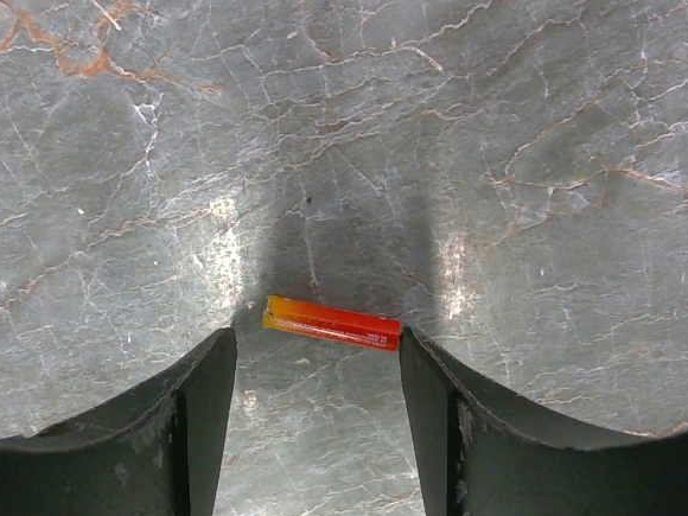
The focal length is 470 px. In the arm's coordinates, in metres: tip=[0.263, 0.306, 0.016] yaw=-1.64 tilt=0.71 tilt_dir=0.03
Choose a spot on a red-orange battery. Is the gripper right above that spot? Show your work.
Red-orange battery: pixel (331, 324)
Going straight down, the gripper lands at: (315, 342)
Offset right in the image ≈ 0.006 m
Offset up in the image ≈ 0.006 m
Image right, in the arm's axes = (cos(yaw), sin(yaw)) = (cos(-1.64), sin(-1.64)) = (-0.069, -0.998)
Image up, in the arm's axes = (-sin(yaw), cos(yaw)) = (0.998, -0.069)
Move = offset right × image right + offset up × image up = 0.006 × (-0.069, -0.998) + 0.006 × (0.998, -0.069) = (0.006, -0.006) m
Target = tip + move = (0.263, 0.306) + (0.006, -0.006) = (0.269, 0.300) m
Length of the move = √(0.006² + (-0.006)²) = 0.008 m
Lined up (within 0.02 m)? 0.008 < 0.02, so yes
